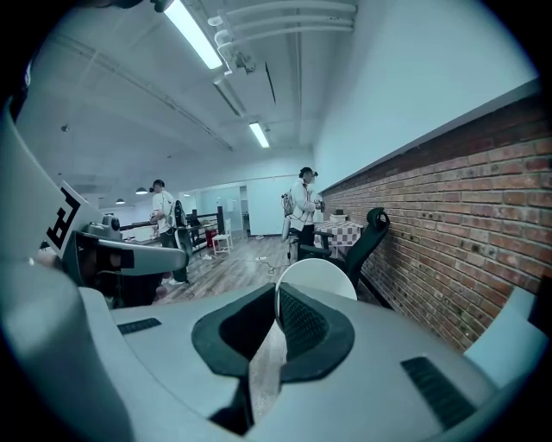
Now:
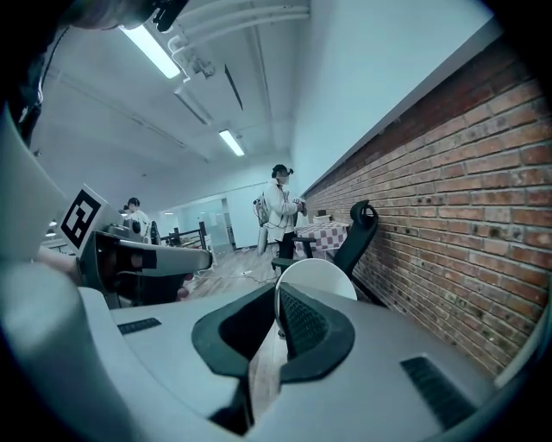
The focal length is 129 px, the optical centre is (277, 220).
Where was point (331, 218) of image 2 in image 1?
[347, 218]
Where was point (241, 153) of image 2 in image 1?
[267, 145]
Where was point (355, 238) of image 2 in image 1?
[367, 239]
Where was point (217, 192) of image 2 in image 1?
[238, 179]
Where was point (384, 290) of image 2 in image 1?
[386, 286]
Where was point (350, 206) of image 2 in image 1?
[367, 210]
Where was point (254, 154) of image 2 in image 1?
[278, 147]
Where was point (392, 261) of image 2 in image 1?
[396, 261]
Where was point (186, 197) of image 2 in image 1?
[207, 181]
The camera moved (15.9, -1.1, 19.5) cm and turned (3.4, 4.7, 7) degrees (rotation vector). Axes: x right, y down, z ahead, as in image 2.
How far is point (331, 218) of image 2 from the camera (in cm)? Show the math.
Same point in image 1: (347, 218)
Lens distortion: small
Corrected for the turn = (347, 218) rotated by (-3.4, -4.7, -7) degrees = (334, 218)
Shift in x = 334 - 331 = 3 px, too small to triangulate
Estimated depth ≈ 199.5 cm
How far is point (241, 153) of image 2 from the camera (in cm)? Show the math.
Same point in image 1: (267, 145)
Lens distortion: too large to triangulate
Estimated depth ≈ 335.6 cm
